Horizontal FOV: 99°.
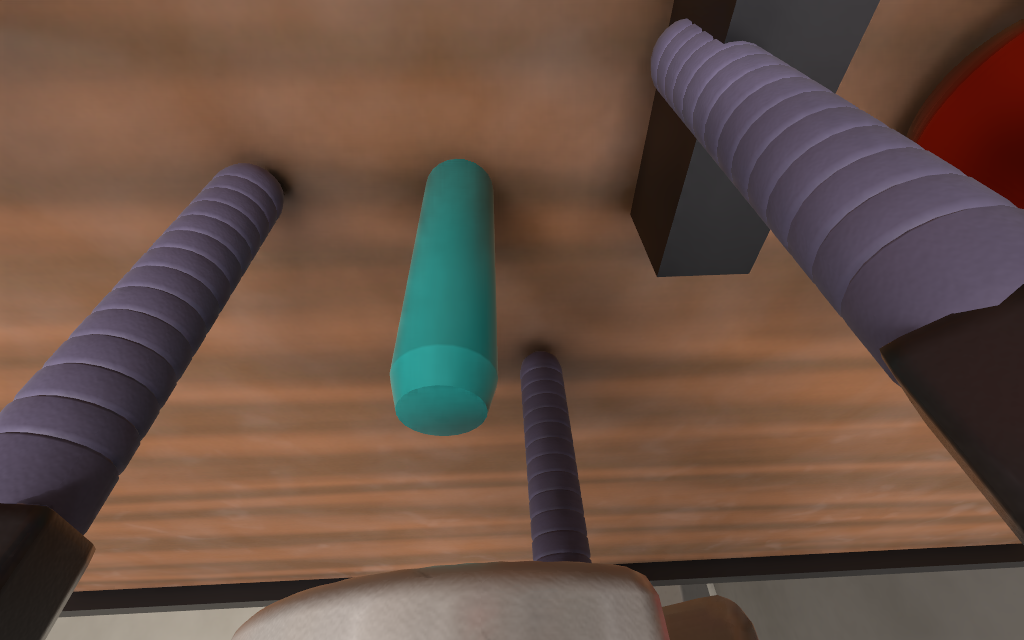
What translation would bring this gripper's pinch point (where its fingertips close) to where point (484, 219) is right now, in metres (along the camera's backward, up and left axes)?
(0.029, -0.005, 0.000)

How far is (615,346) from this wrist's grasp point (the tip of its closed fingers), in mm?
80

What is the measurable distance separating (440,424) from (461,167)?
74 millimetres

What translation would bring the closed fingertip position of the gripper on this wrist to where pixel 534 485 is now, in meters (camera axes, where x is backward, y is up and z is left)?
(-0.001, -0.082, -0.014)

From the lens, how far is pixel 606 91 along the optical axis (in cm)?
11.3

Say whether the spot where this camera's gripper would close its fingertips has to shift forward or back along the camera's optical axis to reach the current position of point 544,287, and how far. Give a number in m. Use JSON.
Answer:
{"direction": "forward", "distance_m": 0.022}

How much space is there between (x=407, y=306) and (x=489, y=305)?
16mm

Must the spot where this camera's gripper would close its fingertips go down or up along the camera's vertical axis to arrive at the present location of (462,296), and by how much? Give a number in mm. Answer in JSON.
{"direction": "down", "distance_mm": 25}

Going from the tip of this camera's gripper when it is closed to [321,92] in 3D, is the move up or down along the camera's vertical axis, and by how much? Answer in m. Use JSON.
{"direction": "up", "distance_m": 0.027}

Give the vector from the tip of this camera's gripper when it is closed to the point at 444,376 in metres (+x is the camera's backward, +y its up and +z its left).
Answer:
(0.065, -0.039, 0.004)

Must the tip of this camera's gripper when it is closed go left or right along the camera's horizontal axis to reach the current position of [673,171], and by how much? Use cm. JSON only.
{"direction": "right", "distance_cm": 4.5}

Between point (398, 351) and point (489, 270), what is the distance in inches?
1.15

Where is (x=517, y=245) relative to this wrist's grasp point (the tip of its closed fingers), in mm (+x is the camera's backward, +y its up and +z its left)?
(-8, -5, -9)

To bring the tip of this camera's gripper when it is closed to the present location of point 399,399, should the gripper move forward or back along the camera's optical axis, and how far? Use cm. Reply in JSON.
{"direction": "back", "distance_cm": 6.4}

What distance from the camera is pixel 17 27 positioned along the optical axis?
98mm

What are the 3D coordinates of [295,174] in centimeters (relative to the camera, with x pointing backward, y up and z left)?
(-12.5, 4.2, 6.2)

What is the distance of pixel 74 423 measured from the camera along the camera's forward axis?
0.062m

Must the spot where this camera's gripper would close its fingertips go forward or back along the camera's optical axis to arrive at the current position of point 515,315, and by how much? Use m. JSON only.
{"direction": "forward", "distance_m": 0.032}

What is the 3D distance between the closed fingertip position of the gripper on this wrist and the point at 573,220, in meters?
0.027

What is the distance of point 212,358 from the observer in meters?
0.179
